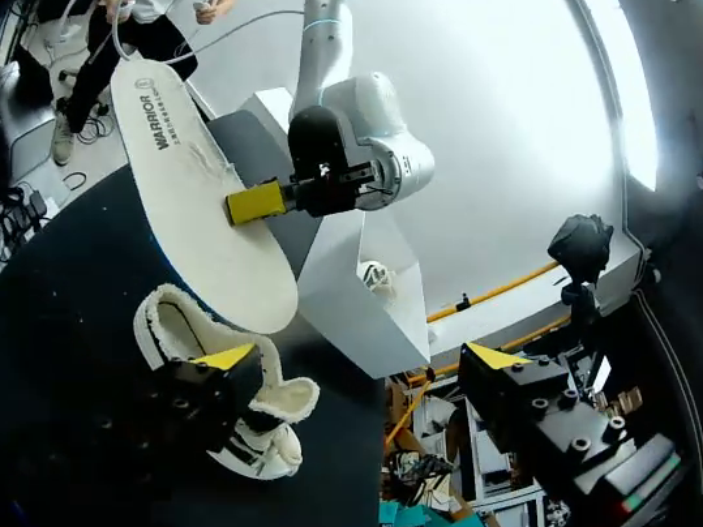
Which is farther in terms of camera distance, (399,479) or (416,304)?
(399,479)

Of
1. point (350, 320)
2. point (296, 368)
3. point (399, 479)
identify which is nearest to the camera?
point (296, 368)

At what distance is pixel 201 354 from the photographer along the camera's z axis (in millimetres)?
272

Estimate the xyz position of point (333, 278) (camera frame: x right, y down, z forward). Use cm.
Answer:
(-3.0, 2.4, 44.2)

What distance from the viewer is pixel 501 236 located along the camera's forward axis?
1742 mm

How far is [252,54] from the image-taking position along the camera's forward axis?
3.633 feet

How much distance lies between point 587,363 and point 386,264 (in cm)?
302.2

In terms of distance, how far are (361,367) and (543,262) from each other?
2.024 m

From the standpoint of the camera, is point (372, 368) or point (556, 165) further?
point (556, 165)

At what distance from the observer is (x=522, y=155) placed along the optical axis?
136.9 cm

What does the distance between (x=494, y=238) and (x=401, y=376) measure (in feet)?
4.444

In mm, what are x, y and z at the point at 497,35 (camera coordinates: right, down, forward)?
(765, -1208, 921)

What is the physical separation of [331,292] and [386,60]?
1.297m

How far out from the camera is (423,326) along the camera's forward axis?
627 mm

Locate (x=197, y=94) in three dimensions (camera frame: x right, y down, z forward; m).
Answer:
(-0.955, -1.008, 1.242)

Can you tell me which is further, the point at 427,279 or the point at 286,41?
the point at 427,279

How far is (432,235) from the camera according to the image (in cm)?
179.0

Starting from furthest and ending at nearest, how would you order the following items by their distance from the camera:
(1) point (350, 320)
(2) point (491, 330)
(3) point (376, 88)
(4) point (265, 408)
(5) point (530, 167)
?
(2) point (491, 330) > (5) point (530, 167) > (1) point (350, 320) > (3) point (376, 88) > (4) point (265, 408)

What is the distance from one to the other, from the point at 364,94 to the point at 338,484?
0.587m

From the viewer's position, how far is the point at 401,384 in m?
2.178

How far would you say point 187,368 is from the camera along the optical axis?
7.1 cm

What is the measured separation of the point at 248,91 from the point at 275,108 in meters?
0.455

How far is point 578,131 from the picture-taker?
1.172m
